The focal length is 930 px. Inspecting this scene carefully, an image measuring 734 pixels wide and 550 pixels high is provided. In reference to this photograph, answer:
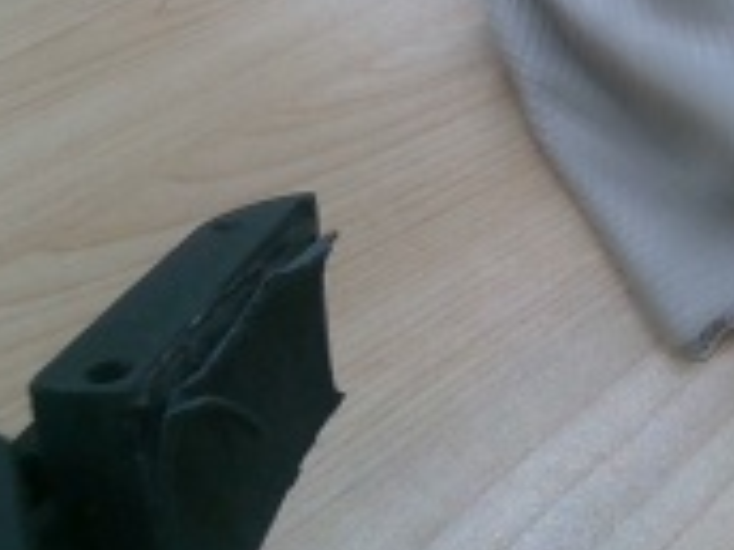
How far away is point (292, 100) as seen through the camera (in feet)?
0.768

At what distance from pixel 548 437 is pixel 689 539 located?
3.3 cm

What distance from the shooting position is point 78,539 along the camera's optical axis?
2.95 inches

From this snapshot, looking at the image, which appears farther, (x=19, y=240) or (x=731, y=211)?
(x=19, y=240)

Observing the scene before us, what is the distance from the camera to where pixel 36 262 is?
0.708ft

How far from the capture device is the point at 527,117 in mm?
224

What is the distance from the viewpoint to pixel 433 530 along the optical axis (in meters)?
0.176

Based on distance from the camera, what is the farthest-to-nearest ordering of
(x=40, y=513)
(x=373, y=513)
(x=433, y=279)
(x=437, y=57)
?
(x=437, y=57)
(x=433, y=279)
(x=373, y=513)
(x=40, y=513)

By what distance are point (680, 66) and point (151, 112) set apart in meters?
0.126

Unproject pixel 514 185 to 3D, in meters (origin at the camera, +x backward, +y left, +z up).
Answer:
(-0.215, -0.034, 0.021)

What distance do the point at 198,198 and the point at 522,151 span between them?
7.5 centimetres

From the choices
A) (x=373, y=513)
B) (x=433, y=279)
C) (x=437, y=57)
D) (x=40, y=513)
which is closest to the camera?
(x=40, y=513)

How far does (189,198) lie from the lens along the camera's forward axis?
0.221 m

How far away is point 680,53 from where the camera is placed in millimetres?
195

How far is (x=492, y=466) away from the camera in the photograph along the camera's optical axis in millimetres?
181

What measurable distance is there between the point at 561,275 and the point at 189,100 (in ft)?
0.332

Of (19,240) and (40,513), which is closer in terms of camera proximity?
(40,513)

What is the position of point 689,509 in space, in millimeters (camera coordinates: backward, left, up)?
(-171, -61, -45)

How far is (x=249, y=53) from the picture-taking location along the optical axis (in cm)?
24.4

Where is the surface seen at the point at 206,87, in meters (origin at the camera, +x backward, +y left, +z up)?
(-0.239, 0.038, 0.047)

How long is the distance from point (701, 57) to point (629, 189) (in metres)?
0.035

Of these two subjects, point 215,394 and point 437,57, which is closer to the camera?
point 215,394
